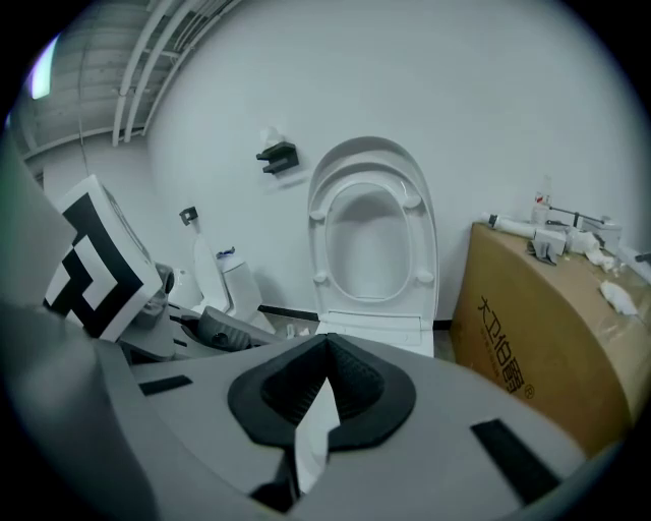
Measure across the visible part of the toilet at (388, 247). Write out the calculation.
True size: about 34.8 cm
Edge pixels: (310, 247), (435, 247)
Apparent size = 435 - 310 = 125 px
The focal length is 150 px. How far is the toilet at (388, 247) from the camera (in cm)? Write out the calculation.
Distance = focal length * true size / apparent size = 150 * 34.8 / 125 = 41.8 cm
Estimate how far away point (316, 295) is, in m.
0.522
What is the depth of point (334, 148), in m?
0.385
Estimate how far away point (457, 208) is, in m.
0.497
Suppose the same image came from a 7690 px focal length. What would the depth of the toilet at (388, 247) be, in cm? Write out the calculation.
Distance = focal length * true size / apparent size = 7690 * 34.8 / 125 = 2140.9 cm
